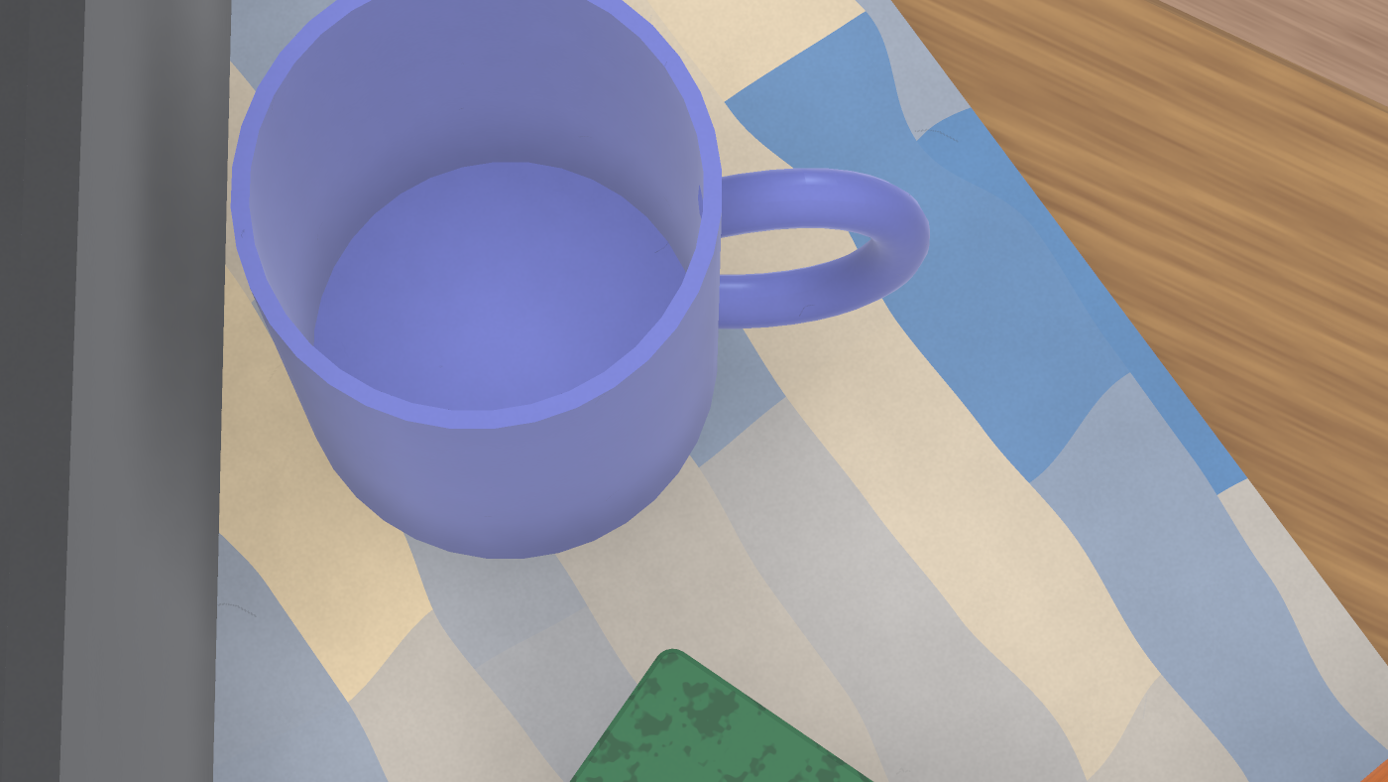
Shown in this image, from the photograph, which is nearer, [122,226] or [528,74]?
[122,226]

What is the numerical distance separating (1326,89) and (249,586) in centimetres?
22.7

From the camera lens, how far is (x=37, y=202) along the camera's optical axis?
1.796 feet

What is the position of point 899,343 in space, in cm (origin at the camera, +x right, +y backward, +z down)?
(3.9, -71.8, -0.9)

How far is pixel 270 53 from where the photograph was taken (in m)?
0.73

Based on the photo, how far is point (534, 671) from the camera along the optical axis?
0.70 metres

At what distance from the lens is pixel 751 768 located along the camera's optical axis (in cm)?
66.4

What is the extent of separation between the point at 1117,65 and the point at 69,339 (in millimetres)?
262

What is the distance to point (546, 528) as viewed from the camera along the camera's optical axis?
0.69 meters

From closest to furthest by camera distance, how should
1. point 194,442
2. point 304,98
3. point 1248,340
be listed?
1. point 304,98
2. point 194,442
3. point 1248,340

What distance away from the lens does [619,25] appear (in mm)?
619

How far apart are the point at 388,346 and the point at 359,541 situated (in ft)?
0.12

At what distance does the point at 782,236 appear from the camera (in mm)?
723

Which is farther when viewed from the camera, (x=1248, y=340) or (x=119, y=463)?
(x=1248, y=340)

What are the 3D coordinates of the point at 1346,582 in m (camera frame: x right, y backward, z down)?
(0.122, -0.709, 0.036)

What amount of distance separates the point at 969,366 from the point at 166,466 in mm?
162

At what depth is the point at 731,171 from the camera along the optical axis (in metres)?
0.73
